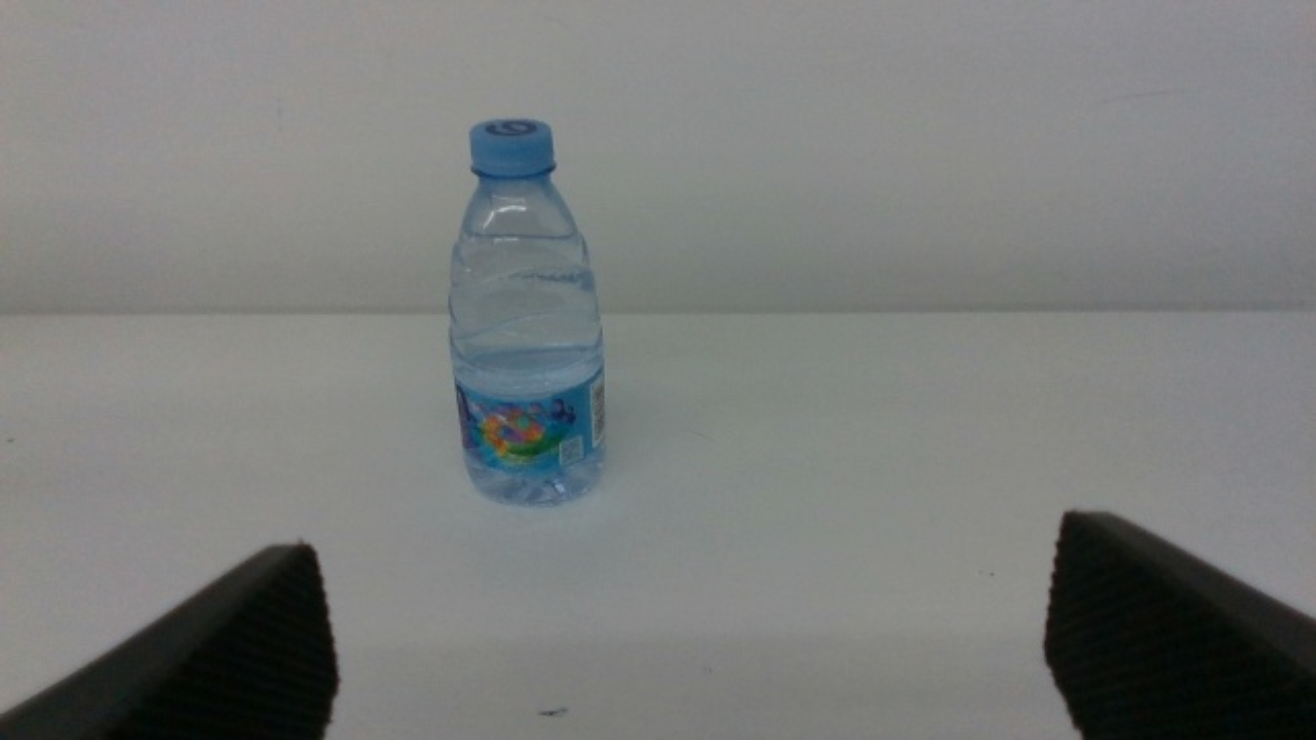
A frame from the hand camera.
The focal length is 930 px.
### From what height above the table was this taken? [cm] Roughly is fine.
26 cm

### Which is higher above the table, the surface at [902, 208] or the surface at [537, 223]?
The surface at [537, 223]

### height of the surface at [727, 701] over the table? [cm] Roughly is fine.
0 cm

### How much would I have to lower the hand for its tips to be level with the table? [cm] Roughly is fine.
18 cm

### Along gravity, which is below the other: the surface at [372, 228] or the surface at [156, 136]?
The surface at [372, 228]

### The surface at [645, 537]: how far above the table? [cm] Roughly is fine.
0 cm

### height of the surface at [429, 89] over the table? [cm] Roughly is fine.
13 cm

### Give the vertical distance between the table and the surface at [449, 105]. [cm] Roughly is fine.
12 cm

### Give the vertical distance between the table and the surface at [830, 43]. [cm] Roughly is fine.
16 cm

